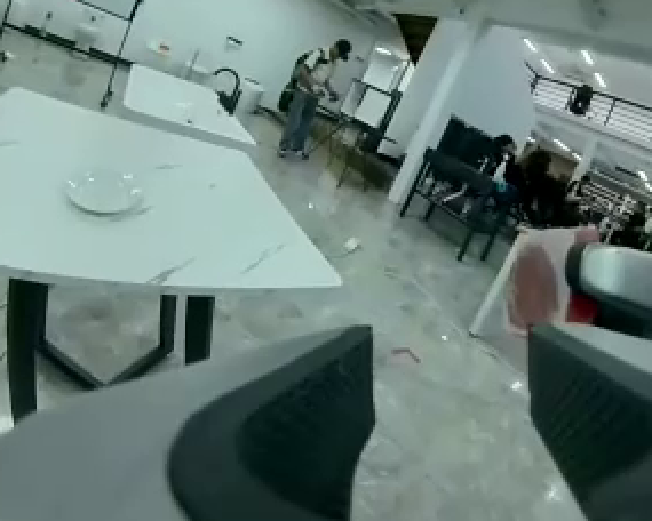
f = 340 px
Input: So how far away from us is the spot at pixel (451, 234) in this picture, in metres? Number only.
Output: 3.95
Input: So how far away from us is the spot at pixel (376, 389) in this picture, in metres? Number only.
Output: 1.55
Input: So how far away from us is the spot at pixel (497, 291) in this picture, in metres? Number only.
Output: 1.99
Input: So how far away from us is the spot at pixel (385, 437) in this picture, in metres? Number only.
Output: 1.34
